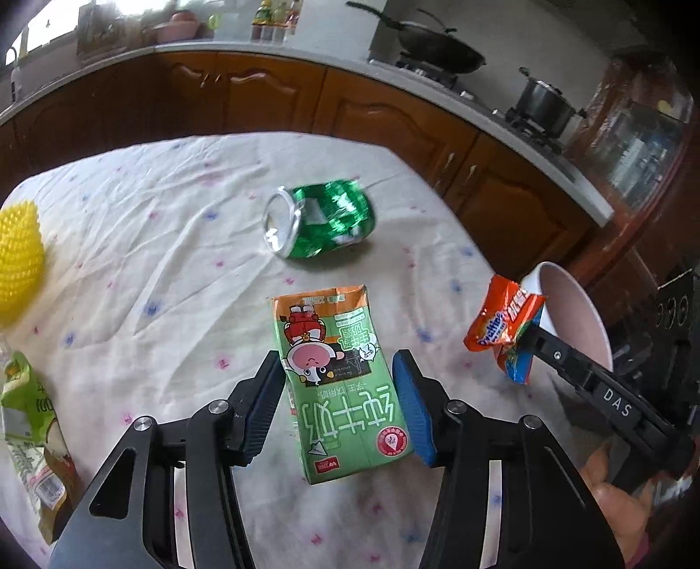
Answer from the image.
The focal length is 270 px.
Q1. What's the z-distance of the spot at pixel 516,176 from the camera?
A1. Looks like 56.9 centimeters.

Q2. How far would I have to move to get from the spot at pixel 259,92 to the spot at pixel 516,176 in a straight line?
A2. Around 82.2 centimeters.

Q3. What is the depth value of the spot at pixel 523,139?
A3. The depth is 54.3 centimeters.

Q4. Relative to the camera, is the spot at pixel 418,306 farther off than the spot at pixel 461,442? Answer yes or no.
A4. yes

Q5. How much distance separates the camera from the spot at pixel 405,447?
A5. 9.5 centimeters, roughly.

